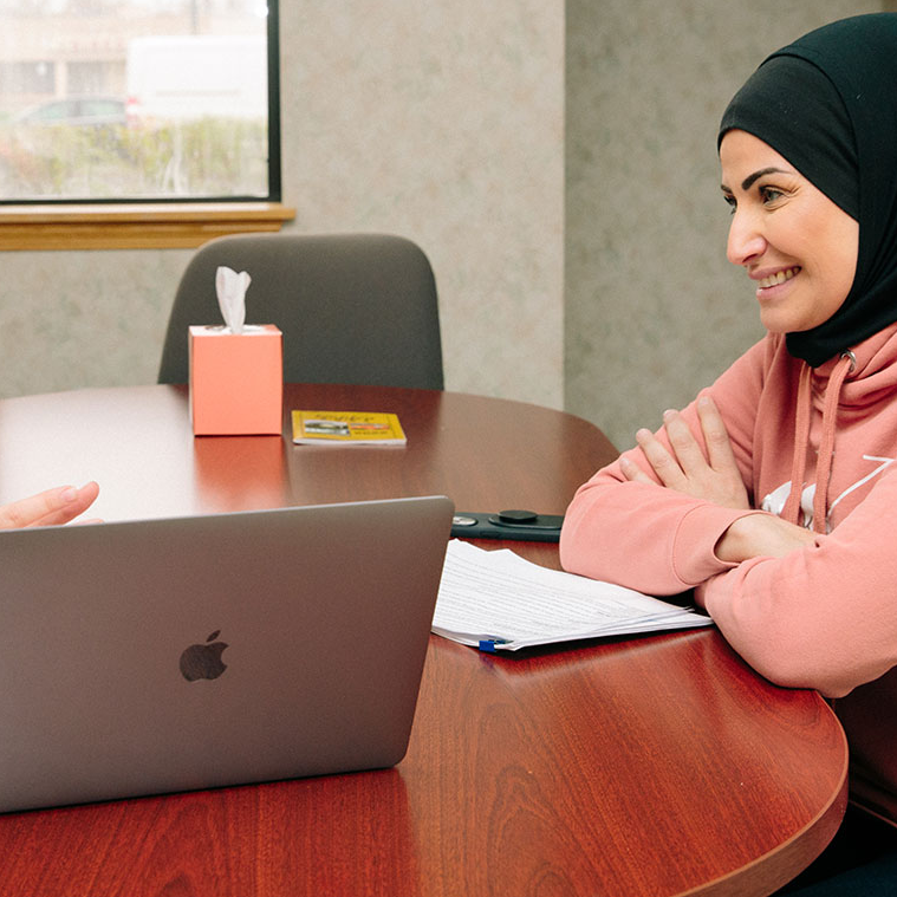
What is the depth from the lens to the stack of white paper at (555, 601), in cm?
132.1
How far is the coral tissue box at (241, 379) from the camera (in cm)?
208.0
